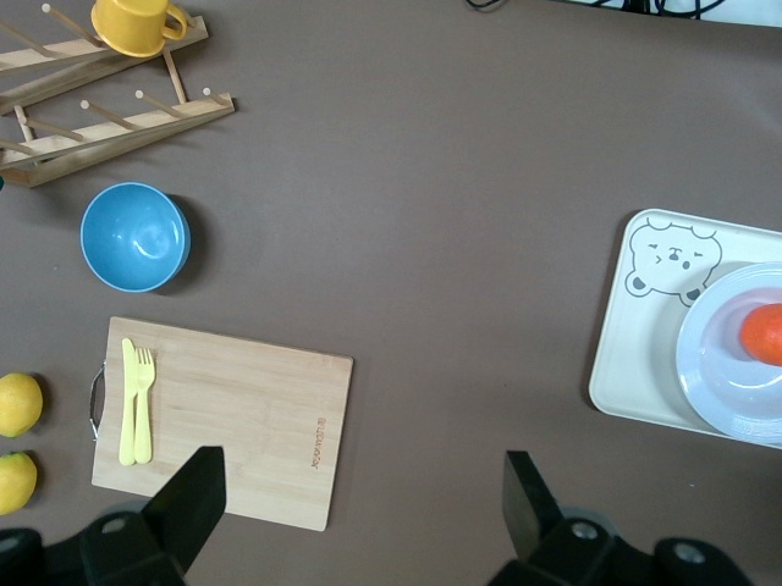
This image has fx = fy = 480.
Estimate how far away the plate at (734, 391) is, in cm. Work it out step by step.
True span ≈ 20.6 cm
Opposite edges: (728, 274), (728, 435)
Span in pixels = 435 − 274 = 161 px
Distance from the camera = focal length × true span / span in pixels = 480 × 20.6 / 161 = 61.4 cm
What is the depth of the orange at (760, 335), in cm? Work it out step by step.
True span ≈ 6.5 cm
Opposite edges: (760, 307), (760, 360)
Span in pixels = 360 − 307 = 53 px
Distance from the camera = focal length × true span / span in pixels = 480 × 6.5 / 53 = 58.9 cm
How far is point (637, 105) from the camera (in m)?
0.588
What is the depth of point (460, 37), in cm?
59.4
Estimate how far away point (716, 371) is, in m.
0.599
